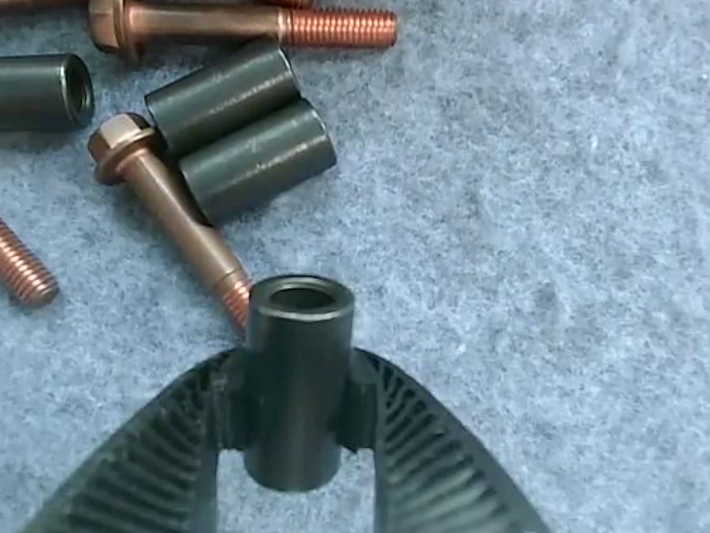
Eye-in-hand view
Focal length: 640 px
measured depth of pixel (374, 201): 6.3 inches.
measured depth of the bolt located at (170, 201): 5.9 inches.
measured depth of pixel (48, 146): 6.4 inches.
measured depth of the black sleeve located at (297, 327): 4.2 inches.
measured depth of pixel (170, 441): 3.9 inches.
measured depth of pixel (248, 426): 4.5 inches.
